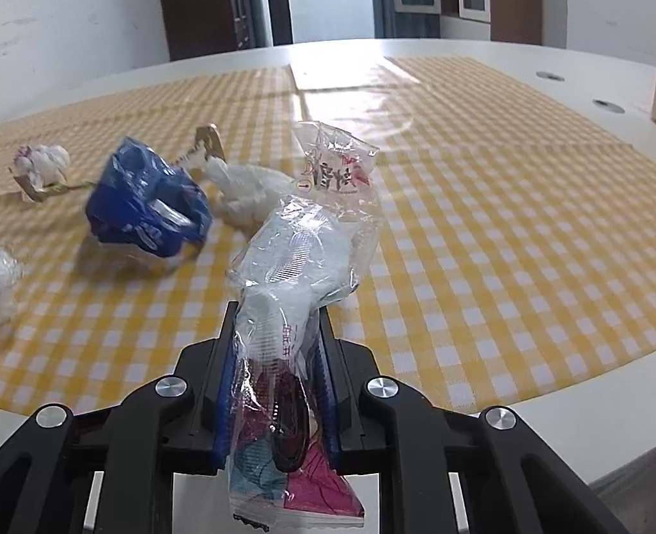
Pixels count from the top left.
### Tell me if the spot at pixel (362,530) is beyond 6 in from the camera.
no

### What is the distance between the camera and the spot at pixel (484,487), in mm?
62

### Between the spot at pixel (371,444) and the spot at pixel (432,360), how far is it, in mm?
115

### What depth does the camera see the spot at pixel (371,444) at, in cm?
7.1

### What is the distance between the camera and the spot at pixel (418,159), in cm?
34.6

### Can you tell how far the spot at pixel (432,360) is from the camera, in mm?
178

